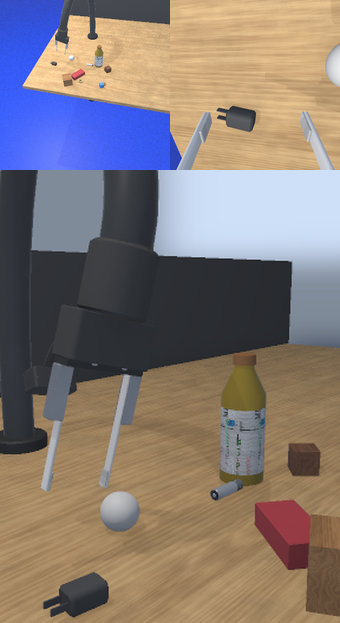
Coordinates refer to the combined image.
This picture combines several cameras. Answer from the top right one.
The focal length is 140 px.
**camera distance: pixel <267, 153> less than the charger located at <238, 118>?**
no

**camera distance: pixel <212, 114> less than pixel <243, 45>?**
no

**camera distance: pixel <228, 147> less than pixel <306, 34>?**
no

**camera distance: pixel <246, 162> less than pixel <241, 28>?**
no

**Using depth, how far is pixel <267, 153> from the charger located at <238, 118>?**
9.1 cm

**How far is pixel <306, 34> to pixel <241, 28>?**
6.6 cm

